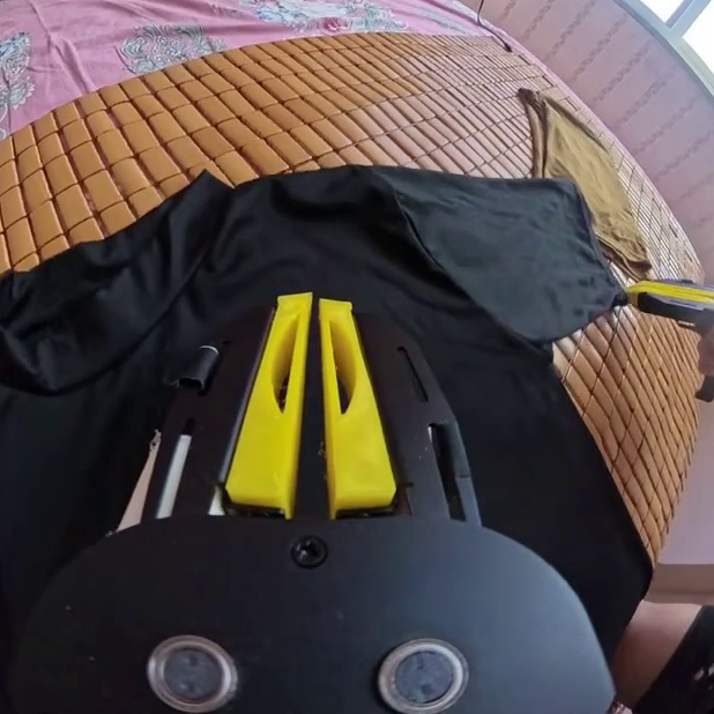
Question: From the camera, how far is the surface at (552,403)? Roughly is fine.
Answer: That's 23 centimeters.

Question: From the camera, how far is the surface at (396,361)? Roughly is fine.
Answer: That's 10 centimeters.

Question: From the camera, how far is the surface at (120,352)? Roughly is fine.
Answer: That's 14 centimeters.

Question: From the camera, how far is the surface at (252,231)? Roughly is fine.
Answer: That's 18 centimeters.

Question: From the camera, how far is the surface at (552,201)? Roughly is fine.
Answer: That's 29 centimeters.

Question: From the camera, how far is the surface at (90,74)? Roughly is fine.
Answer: That's 16 centimeters.

